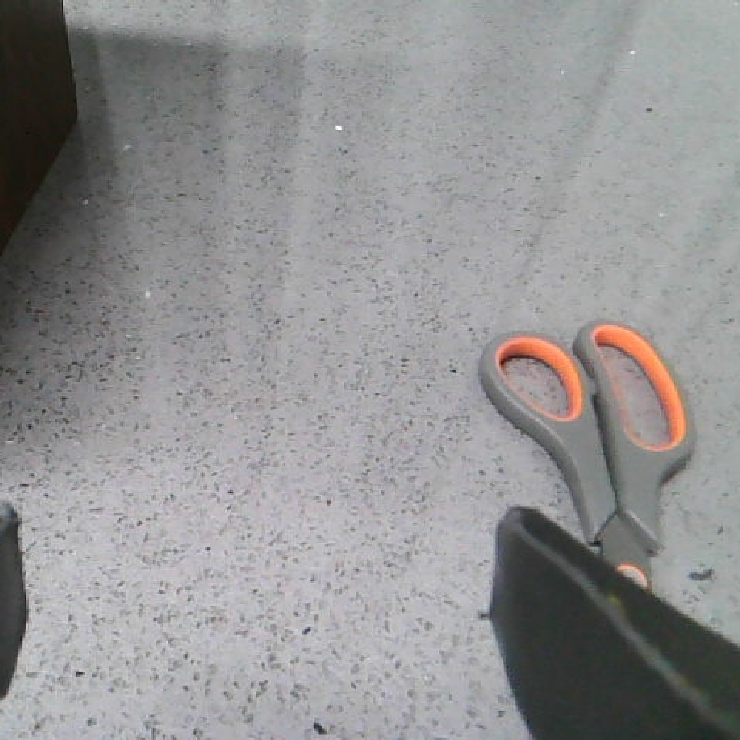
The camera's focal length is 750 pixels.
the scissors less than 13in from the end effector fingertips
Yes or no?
Yes.
